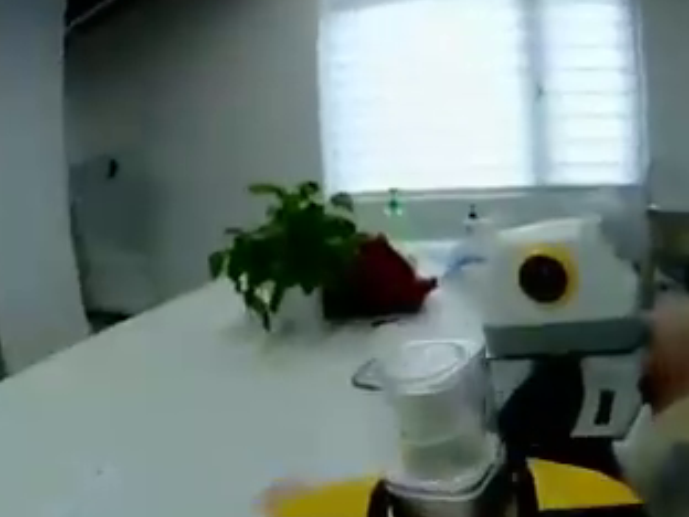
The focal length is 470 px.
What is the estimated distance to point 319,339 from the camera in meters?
1.06

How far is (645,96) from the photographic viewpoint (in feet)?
6.27

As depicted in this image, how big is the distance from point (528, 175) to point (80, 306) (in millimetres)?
2928

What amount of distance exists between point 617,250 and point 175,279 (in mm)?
3273

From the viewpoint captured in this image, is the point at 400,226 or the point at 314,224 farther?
the point at 400,226

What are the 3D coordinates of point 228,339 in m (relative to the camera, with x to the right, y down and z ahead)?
(-0.290, 0.195, 1.122)

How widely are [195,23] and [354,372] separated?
2797 millimetres

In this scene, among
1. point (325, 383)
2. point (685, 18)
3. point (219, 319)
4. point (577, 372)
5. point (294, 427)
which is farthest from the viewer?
point (685, 18)

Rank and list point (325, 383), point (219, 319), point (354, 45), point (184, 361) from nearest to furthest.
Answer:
point (325, 383)
point (184, 361)
point (219, 319)
point (354, 45)

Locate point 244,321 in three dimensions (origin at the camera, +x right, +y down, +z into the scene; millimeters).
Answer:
(-274, 167, 1238)

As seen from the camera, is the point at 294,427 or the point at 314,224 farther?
the point at 314,224

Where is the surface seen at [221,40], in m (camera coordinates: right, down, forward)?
(-0.841, -1.362, 2.718)

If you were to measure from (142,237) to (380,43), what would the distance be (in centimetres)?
212.0

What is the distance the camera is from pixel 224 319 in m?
1.28

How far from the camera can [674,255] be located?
1894mm

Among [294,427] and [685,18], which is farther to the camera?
[685,18]

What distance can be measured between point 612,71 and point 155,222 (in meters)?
3.02

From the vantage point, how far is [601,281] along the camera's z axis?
0.19m

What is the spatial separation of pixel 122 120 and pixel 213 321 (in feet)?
8.36

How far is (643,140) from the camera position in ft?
6.46

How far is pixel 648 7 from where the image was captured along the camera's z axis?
70.21 inches

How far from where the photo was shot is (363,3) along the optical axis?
239.0cm

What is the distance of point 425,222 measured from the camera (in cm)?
250.2
